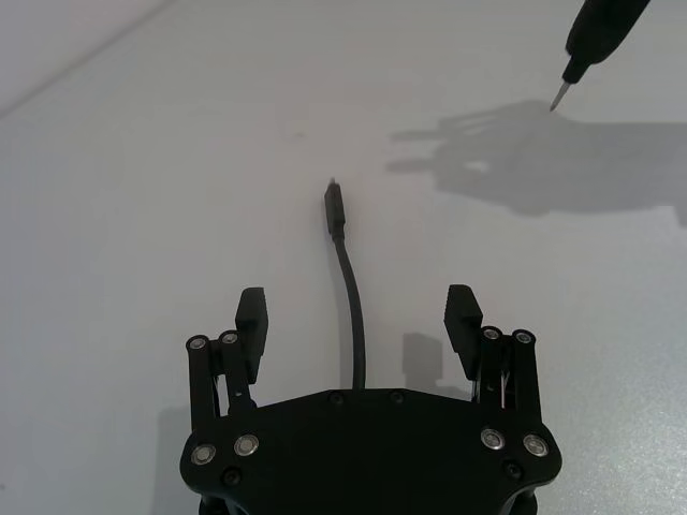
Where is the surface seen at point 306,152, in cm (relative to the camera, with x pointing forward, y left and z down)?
(26.7, 2.3, -6.7)

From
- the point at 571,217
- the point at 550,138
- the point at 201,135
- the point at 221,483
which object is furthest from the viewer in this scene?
the point at 201,135

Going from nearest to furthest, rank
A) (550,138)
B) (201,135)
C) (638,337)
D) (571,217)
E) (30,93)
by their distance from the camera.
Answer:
(638,337), (571,217), (550,138), (201,135), (30,93)

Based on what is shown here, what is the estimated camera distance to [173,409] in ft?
0.57

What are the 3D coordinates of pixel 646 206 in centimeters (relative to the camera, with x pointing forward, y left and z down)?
(20.8, -15.1, -2.6)

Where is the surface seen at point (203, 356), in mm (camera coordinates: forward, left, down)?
(140, 46, 32)

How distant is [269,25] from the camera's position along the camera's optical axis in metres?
0.40

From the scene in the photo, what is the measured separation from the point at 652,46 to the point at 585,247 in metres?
0.19

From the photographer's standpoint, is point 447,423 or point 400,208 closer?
point 447,423

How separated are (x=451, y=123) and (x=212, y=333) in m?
0.19

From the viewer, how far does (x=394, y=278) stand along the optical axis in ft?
0.66

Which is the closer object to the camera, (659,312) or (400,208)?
(659,312)

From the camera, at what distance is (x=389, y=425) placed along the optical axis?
4.07 inches

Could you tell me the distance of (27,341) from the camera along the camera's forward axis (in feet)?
0.66

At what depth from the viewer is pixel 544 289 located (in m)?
0.19

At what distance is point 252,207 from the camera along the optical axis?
9.55 inches

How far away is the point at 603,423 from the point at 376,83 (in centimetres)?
25.1

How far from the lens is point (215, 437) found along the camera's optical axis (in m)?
0.10

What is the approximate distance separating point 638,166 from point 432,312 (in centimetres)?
14.4

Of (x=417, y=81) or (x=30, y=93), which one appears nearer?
(x=417, y=81)

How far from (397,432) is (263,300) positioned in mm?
81

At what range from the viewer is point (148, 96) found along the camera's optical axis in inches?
13.43

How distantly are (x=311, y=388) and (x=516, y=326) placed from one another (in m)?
0.09
